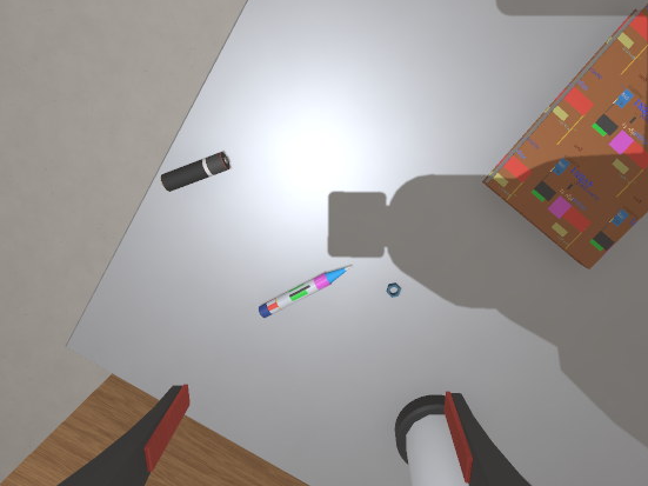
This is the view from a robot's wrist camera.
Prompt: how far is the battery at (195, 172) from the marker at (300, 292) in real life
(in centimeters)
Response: The Euclidean distance from the marker at (300, 292) to the battery at (195, 172) measures 15.6 centimetres.

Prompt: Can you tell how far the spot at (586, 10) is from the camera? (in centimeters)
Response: Judging by eye, the spot at (586, 10) is 35.6 centimetres from the camera.

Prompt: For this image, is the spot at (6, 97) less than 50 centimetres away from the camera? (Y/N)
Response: N

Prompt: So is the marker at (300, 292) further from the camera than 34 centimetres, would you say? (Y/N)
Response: Y

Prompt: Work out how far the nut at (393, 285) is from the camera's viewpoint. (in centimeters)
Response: The nut at (393, 285) is at a depth of 42.9 centimetres.

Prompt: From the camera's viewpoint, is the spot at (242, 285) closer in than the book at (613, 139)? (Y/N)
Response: N

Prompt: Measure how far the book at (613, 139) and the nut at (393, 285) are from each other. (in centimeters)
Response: The real-world distance between the book at (613, 139) and the nut at (393, 285) is approximately 24.1 centimetres.

